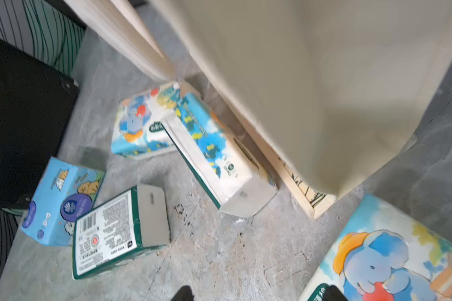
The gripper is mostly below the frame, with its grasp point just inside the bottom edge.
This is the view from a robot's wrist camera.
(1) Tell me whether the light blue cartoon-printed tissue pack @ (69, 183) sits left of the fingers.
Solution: yes
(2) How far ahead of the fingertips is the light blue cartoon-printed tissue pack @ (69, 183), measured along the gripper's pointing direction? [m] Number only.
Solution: 0.275
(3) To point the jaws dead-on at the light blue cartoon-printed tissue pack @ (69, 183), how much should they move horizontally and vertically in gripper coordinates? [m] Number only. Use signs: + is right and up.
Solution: -0.319, -0.110
